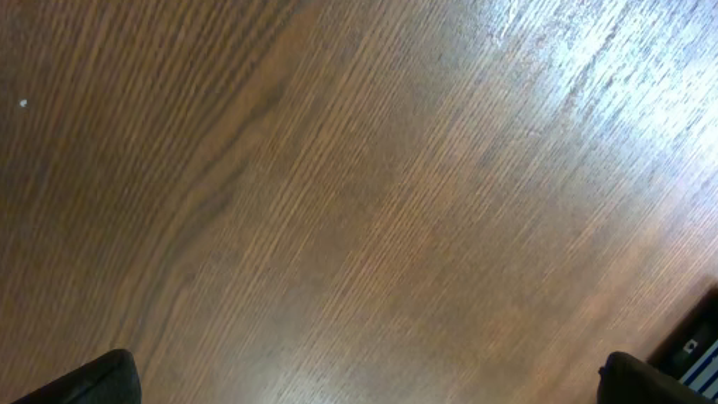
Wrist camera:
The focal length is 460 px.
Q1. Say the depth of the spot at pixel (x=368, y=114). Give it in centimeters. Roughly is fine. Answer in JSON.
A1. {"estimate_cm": 20}

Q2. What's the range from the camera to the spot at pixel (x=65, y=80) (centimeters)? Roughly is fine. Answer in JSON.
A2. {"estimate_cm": 17}

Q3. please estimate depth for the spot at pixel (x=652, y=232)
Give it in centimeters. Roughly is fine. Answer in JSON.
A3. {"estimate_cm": 27}

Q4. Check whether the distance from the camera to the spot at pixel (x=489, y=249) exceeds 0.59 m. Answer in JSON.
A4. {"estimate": false}

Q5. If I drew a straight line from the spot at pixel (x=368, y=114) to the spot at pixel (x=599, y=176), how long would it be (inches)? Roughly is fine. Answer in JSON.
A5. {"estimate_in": 5}

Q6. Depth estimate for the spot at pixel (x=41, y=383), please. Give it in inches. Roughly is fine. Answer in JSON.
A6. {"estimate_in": 9}

